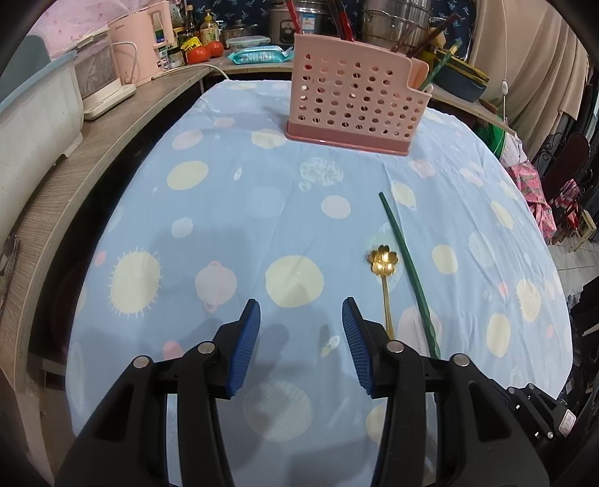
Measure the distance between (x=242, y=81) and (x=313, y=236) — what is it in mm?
474

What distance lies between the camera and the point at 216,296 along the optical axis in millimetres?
171

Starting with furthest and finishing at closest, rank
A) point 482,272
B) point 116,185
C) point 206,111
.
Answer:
point 206,111, point 116,185, point 482,272

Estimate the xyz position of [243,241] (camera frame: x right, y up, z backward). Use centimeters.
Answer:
(-5.0, 0.1, -20.0)

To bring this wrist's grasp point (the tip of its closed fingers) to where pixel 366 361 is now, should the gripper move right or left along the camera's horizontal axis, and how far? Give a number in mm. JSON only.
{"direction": "right", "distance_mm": 24}

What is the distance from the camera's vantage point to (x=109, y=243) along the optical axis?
0.187 m

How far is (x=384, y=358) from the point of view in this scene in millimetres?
72

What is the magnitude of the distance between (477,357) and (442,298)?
0.073 m

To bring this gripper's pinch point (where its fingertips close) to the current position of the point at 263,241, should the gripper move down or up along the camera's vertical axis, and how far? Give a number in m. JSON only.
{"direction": "up", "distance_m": 0.036}

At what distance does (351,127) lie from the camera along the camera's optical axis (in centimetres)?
27.1

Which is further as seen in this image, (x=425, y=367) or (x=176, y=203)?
(x=176, y=203)

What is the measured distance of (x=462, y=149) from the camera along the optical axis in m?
0.353

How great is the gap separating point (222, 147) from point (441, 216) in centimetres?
28.7

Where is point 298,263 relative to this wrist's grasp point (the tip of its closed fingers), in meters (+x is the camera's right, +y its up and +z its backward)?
(-0.001, 0.018, -0.062)

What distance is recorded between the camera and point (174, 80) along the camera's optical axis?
37.9cm

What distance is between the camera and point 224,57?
23.94 inches

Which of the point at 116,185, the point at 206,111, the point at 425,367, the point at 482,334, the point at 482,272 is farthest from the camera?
the point at 206,111

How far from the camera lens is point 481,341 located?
0.514 ft

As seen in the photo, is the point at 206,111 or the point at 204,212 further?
the point at 206,111

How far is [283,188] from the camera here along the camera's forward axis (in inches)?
9.37

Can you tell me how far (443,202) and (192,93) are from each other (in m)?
0.571

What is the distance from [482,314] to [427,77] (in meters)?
0.315

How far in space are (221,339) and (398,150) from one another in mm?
330

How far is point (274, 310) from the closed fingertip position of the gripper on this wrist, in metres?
0.046

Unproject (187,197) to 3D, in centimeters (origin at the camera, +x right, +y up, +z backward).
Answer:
(-12.1, 4.9, -22.4)

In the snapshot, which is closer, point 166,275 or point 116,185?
point 166,275

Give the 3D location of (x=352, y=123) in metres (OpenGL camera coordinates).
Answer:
(0.067, 0.155, -0.265)
